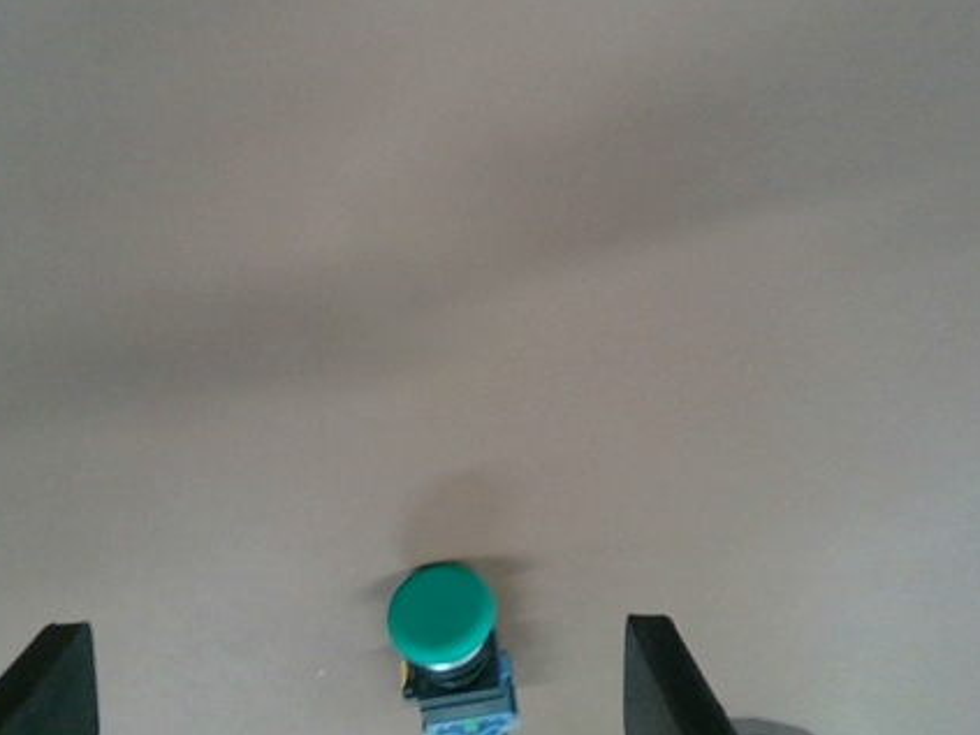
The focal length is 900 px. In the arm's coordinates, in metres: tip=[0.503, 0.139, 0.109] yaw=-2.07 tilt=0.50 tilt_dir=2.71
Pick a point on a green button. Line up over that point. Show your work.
Green button: at (443, 608)
Where the gripper would land: (368, 290)
Offset right in the image ≈ 0.020 m
Offset up in the image ≈ -0.120 m
Image right, in the arm's axes = (cos(yaw), sin(yaw)) = (cos(-2.07), sin(-2.07)) = (-0.479, -0.878)
Image up, in the arm's axes = (-sin(yaw), cos(yaw)) = (0.878, -0.479)
Move = offset right × image right + offset up × image up = 0.020 × (-0.479, -0.878) + (-0.120) × (0.878, -0.479) = (-0.115, 0.040) m
New position = tip + move = (0.503, 0.139) + (-0.115, 0.040) = (0.388, 0.179) m
Distance to move = √((-0.115)² + 0.040²) = 0.122 m
Lined up before the move (within 0.02 m)? 0.122 ≥ 0.02, so no
